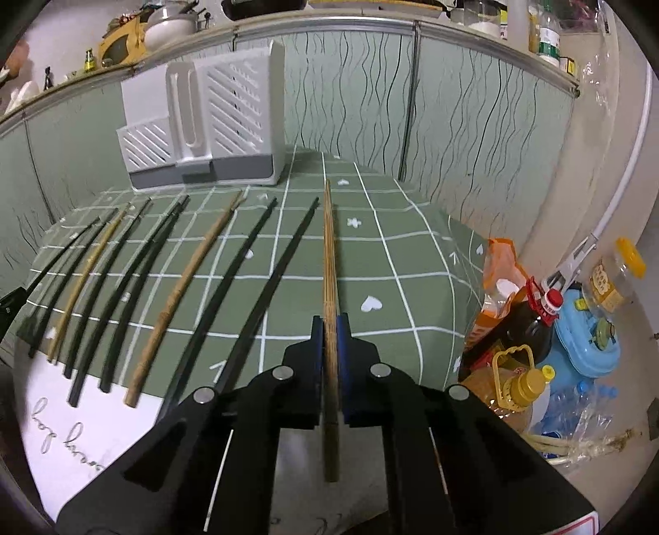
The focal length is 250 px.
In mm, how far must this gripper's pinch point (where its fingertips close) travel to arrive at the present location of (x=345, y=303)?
45

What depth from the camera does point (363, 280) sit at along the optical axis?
0.621 feet

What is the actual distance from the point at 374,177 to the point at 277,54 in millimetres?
210

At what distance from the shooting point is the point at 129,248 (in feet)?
0.668

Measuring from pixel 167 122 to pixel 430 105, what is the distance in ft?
1.664

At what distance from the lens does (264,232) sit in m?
0.227

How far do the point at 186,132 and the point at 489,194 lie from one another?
66.0 cm

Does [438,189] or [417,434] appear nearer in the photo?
[417,434]

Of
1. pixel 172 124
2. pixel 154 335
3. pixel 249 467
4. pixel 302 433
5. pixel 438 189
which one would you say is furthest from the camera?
pixel 438 189

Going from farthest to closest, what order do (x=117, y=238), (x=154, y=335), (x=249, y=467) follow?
(x=117, y=238), (x=154, y=335), (x=249, y=467)

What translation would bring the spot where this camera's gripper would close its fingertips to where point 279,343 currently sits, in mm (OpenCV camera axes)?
(-30, 12, 18)

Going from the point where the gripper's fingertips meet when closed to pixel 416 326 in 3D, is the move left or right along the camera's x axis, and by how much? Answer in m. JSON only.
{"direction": "right", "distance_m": 0.058}

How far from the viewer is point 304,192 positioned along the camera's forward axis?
11.48 inches

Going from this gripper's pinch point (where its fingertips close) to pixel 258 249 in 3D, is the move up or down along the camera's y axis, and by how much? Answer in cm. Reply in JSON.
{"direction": "up", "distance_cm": 4.9}

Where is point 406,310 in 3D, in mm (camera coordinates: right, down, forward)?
(55, 33, 167)

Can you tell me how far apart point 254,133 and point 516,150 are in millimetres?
587

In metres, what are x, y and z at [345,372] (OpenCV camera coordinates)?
(0.007, 0.038, 0.083)

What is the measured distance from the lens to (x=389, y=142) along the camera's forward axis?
544 mm

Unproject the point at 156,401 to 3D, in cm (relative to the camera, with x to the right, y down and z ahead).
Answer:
(-10.1, 8.2, 10.8)

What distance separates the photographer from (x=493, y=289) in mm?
501

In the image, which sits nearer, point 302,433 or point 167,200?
point 302,433

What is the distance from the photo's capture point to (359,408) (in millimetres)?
68

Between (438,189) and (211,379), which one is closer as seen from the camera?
(211,379)

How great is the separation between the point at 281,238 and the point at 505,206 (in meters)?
0.624

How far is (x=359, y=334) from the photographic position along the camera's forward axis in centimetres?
15.4

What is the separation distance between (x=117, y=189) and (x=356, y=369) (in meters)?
0.481

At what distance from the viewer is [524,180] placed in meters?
0.478
